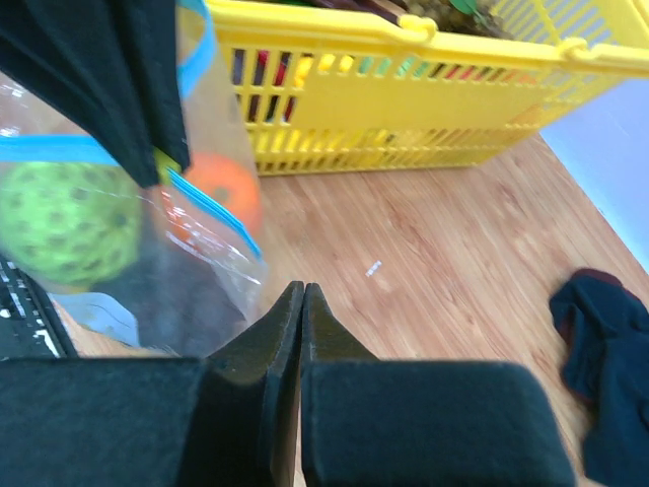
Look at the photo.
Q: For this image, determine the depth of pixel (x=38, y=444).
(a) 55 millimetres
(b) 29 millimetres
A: (b) 29 millimetres
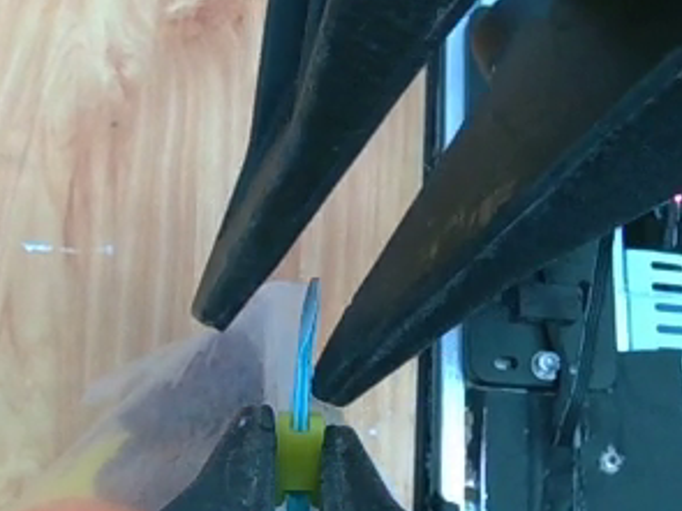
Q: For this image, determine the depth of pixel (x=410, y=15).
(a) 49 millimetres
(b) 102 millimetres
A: (b) 102 millimetres
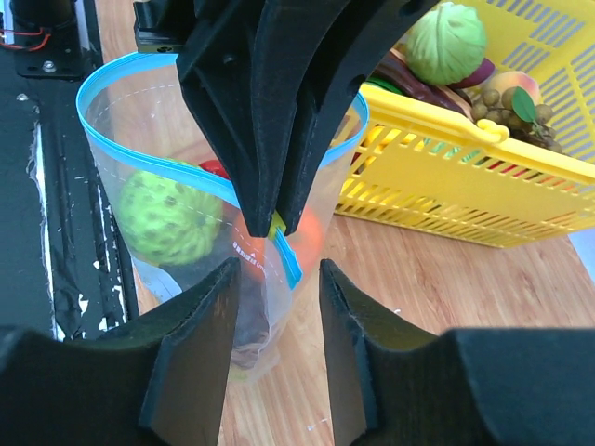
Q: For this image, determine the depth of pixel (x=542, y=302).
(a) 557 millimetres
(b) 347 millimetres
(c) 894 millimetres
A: (a) 557 millimetres
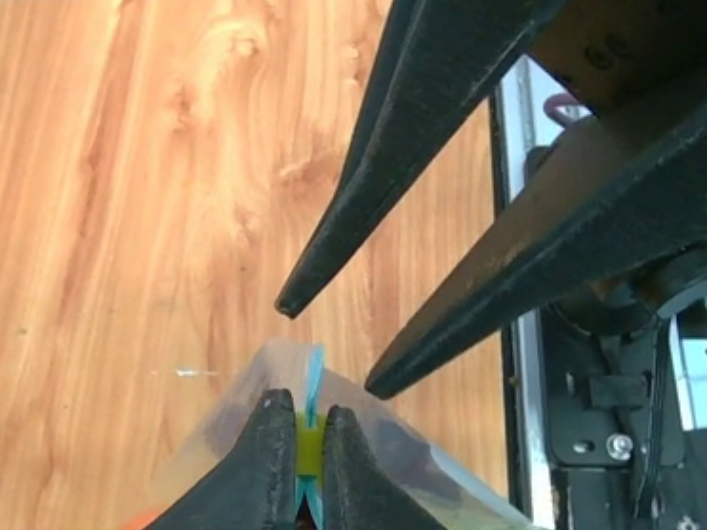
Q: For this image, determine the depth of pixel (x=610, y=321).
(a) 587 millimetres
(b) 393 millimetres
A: (b) 393 millimetres
